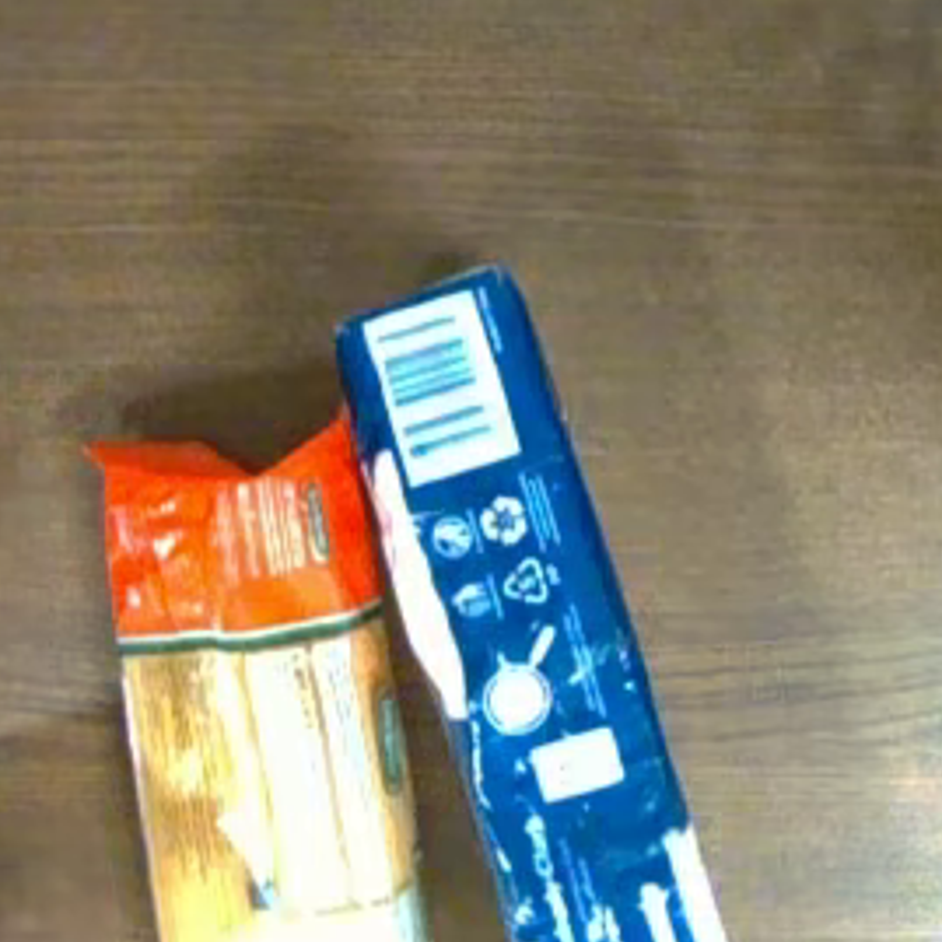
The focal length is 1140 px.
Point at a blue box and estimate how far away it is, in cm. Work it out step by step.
Pixel: (502, 604)
Opposite edges: (426, 666), (623, 602)
Size in pixels = sqrt((623 - 426)**2 + (666 - 602)**2) = 207 px
Actual size ~ 5.5 cm
Distance from the camera = focal length * actual size / size in pixels = 1140 * 5.5 / 207 = 30.3 cm
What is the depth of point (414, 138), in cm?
38.9
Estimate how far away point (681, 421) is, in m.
0.38
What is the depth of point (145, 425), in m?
0.38
